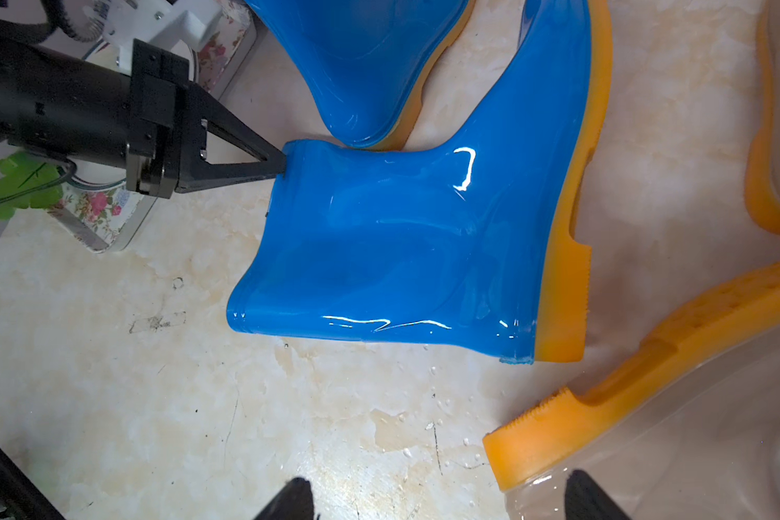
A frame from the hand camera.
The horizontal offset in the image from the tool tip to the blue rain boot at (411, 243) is 22 millimeters to the left.
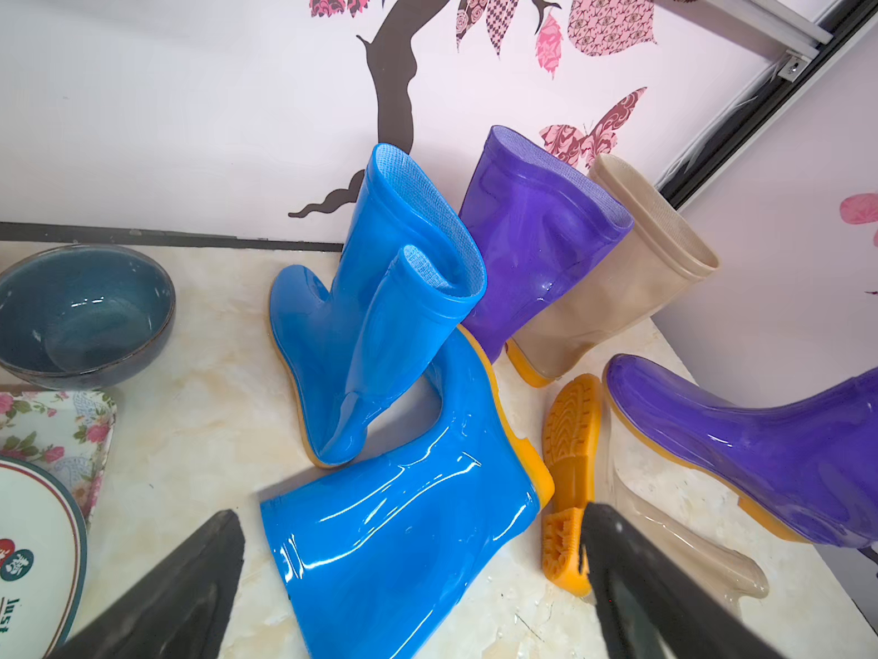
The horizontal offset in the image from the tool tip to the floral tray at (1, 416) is 346 millimeters to the left.
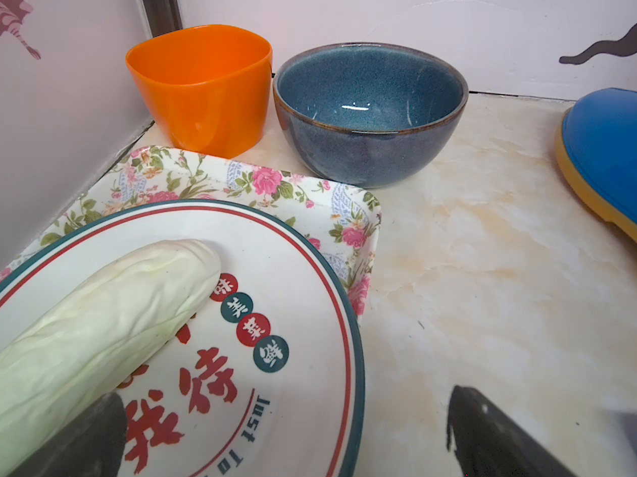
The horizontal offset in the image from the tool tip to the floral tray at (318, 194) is 27 millimeters to the right.
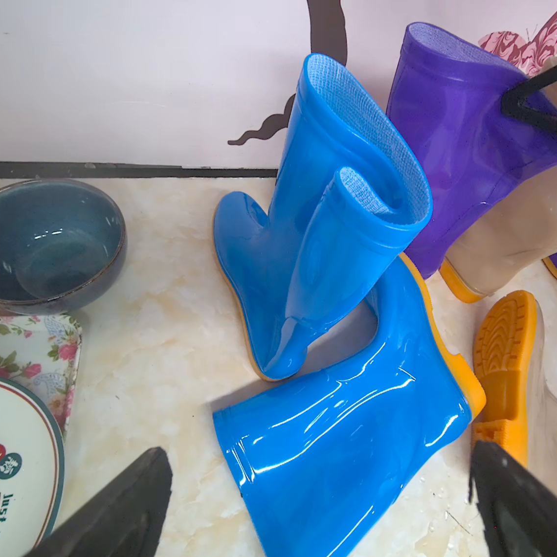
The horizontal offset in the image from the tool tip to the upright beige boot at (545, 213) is 250 millimeters to the right.
